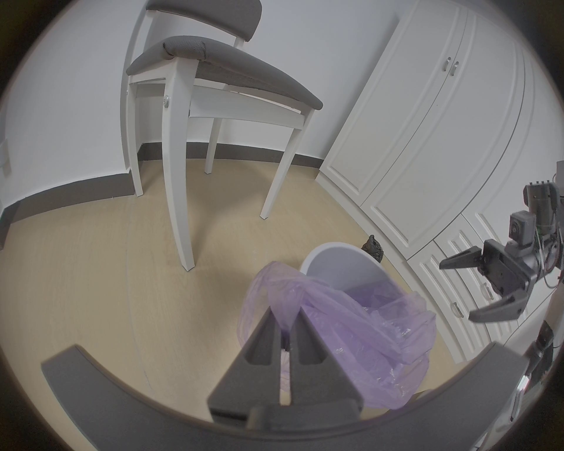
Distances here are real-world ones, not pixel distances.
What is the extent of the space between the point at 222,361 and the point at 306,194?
0.836 metres

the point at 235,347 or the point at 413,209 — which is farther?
the point at 413,209

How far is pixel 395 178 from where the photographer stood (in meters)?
0.639

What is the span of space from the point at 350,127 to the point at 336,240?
2.261 ft

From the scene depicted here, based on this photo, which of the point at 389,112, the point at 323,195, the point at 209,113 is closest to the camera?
the point at 209,113

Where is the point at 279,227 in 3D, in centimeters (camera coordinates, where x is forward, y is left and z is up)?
(59.3, 0.7, -0.6)

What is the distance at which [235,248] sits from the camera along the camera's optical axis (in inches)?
17.80

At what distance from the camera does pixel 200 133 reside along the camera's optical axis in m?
0.635

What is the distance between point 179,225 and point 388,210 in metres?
0.885

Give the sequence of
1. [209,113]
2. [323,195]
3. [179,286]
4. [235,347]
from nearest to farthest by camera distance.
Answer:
[209,113] < [235,347] < [179,286] < [323,195]

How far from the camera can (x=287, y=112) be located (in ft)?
0.897

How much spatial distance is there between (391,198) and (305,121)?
0.619 meters

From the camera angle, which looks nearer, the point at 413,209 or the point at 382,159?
the point at 413,209

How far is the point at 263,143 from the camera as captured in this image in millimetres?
882

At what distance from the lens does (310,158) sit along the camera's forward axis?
1192 mm

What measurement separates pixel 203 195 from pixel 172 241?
0.245m

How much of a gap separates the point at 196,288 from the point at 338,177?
945 mm

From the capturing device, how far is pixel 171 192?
18.9cm

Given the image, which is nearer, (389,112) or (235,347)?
(235,347)

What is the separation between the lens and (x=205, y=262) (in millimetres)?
383

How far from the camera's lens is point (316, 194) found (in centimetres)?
92.8

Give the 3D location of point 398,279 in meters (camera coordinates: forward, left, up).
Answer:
(0.658, -0.625, -0.284)

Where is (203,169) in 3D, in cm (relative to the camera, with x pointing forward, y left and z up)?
(67.1, 38.3, 27.7)
